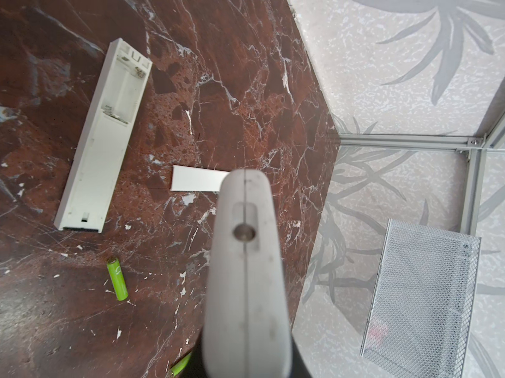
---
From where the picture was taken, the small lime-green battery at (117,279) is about 210 millimeters away.
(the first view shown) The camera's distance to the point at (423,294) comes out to 566 millimeters.
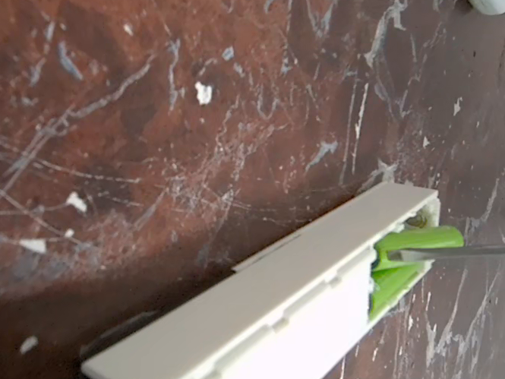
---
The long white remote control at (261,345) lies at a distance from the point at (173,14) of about 68 millimeters.
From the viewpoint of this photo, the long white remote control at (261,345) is 110 millimeters away.
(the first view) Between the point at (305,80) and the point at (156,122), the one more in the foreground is the point at (156,122).
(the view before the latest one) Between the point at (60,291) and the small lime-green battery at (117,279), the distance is 42 millimeters.
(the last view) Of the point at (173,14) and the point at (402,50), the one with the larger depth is the point at (402,50).
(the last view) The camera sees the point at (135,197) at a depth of 106 millimeters.
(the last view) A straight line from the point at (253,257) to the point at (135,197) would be 48 millimeters long.
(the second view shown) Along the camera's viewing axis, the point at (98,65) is 93 millimeters out.
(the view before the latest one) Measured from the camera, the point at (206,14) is 255 millimeters away.
